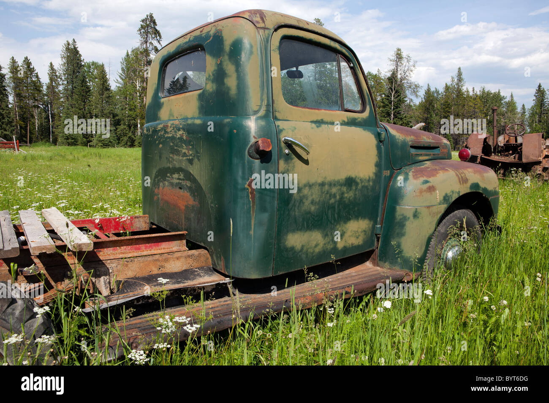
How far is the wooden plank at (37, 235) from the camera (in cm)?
187.6
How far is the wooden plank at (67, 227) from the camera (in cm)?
195.5
